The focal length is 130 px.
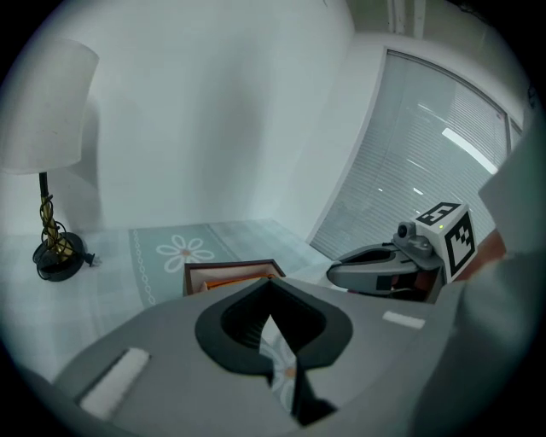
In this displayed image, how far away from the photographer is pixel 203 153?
34.8 cm

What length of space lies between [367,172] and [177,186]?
857mm

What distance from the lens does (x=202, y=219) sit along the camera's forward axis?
470mm

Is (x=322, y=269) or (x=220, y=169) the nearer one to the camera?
(x=322, y=269)

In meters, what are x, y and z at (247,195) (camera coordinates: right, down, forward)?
(-0.120, -0.110, 0.604)

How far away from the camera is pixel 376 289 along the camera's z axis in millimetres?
108

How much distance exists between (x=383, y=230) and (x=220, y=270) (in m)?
0.77

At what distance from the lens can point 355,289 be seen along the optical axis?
12.3cm

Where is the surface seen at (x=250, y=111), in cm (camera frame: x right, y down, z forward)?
(-8.1, -38.2, 38.0)

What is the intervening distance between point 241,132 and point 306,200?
514 mm

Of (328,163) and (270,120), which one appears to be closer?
(270,120)

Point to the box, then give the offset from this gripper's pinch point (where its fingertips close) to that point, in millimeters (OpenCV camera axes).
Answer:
(224, 276), offset (-106, 66, 132)

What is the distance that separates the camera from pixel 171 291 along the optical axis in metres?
0.21

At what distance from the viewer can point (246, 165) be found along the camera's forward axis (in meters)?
0.51

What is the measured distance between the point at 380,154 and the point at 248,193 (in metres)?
0.74

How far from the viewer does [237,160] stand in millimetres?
462

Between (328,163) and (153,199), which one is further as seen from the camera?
(328,163)

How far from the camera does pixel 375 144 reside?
54.7 centimetres
